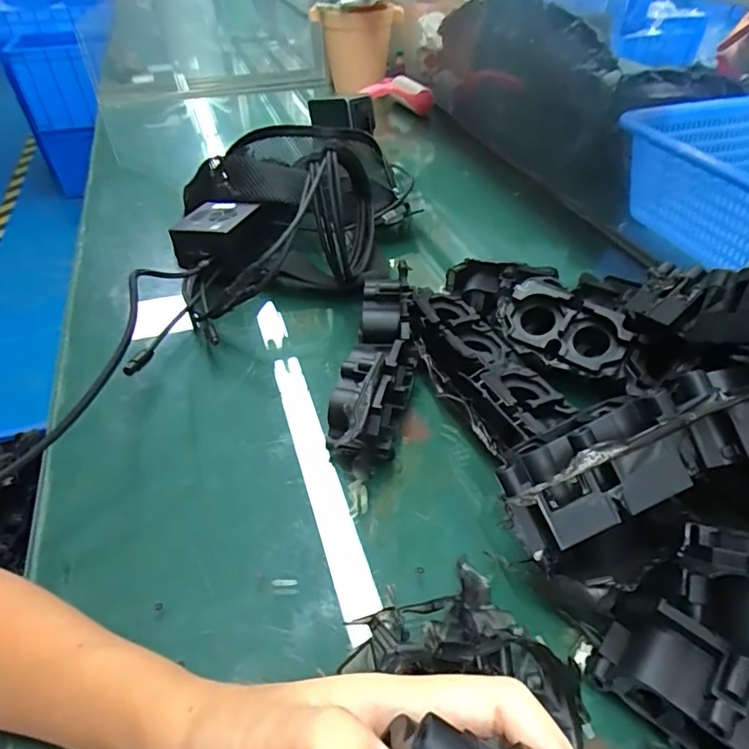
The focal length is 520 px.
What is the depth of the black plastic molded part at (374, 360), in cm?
42.8
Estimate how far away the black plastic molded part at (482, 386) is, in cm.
41.5
